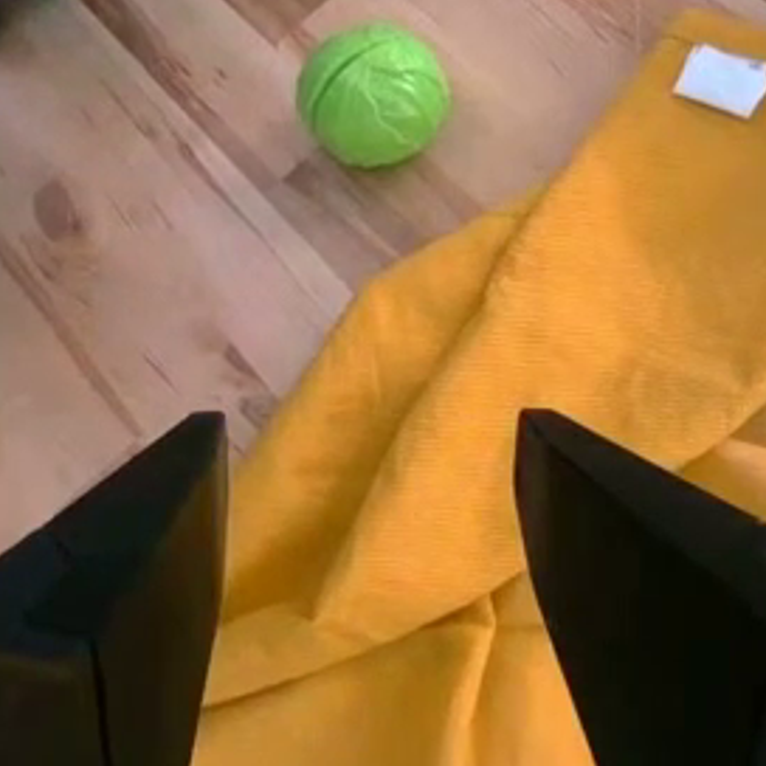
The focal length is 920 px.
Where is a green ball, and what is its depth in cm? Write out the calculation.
Location: (370, 83)
Edges: (322, 43), (424, 145)
Apparent size = √((424 - 322)² + (145 - 43)²) = 144 px
Actual size ≈ 4.9 cm
Distance from the camera = focal length · actual size / apparent size = 920 · 4.9 / 144 = 31.3 cm
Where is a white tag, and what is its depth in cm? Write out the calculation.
Location: (725, 80)
Edges: (685, 66), (765, 94)
Apparent size = √((765 - 685)² + (94 - 66)²) = 85 px
Actual size ≈ 2.6 cm
Distance from the camera = focal length · actual size / apparent size = 920 · 2.6 / 85 = 28.1 cm
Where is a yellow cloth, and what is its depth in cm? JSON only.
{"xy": [764, 288], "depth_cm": 26.3}
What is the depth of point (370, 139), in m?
0.310
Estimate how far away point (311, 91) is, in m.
0.313
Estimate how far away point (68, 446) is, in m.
0.330
